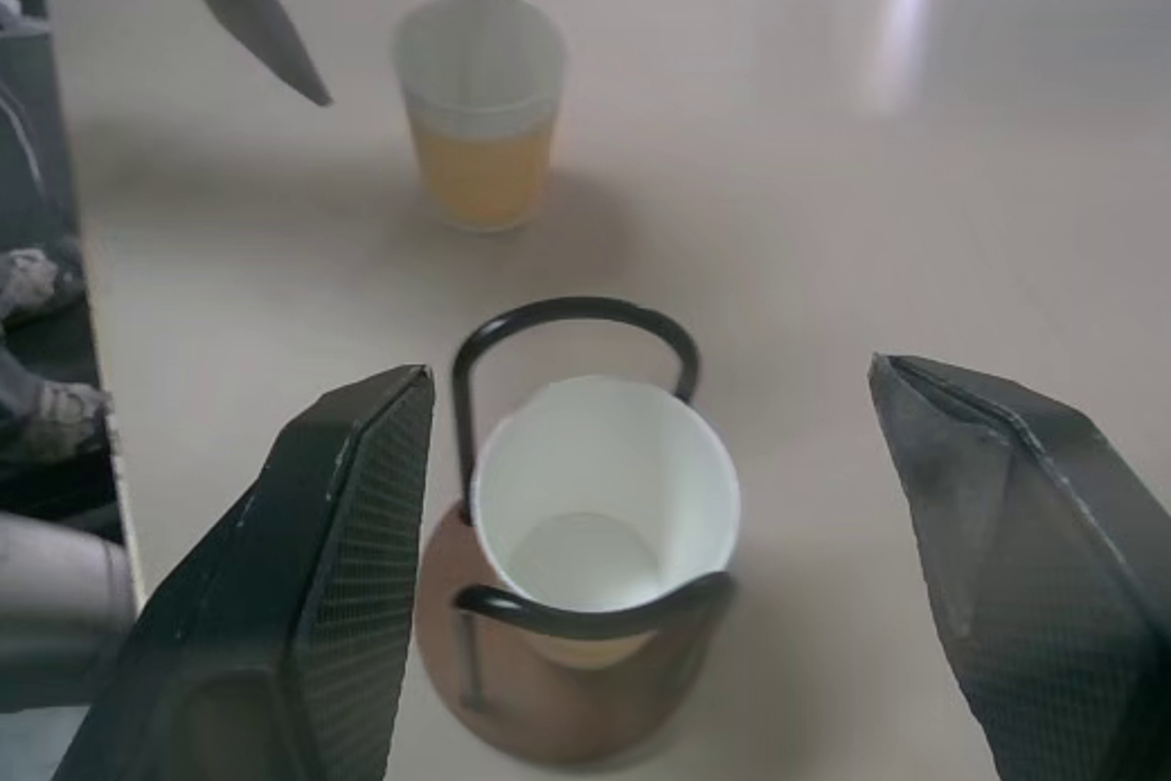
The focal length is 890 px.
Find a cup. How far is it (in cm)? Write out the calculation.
Pixel: (478, 57)
Endpoints: (409, 129), (562, 91)
Span in the image = √((562 − 409)² + (129 − 91)²) = 158 px
Real span ≈ 6.4 cm
Distance = focal length × real span ÷ span in the image = 890 × 6.4 ÷ 158 = 36.1 cm
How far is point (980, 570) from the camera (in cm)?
7.8
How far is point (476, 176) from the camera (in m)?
0.372
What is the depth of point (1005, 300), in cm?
40.3
